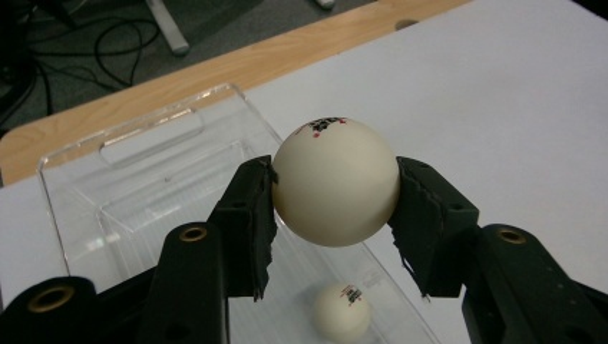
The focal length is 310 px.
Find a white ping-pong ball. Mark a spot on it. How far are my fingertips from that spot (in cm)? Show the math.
Where the fingertips would meet: at (330, 192), depth ≈ 11.4 cm
White ping-pong ball: at (309, 197), depth ≈ 8.8 cm
Forward = object depth − fingertip depth = 8.8 − 11.4 = -2.6 cm
Right of the fingertips ≈ -0.8 cm
Down from the fingertips ≈ 0.0 cm
Straight-line distance = √(forward² + right² + down²) = √((-2.6)² + (-0.8)² + 0.0²) = 2.7 cm
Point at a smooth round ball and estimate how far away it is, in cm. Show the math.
Pixel: (343, 310)
Edge pixels: (314, 313), (370, 313)
Apparent size = 370 − 314 = 56 px
Actual size ≈ 3.8 cm
Depth = focal length × actual size / apparent size = 310 × 3.8 / 56 = 21.0 cm
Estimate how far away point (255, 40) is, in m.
1.394
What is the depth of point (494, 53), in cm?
42.0
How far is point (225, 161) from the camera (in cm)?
31.1
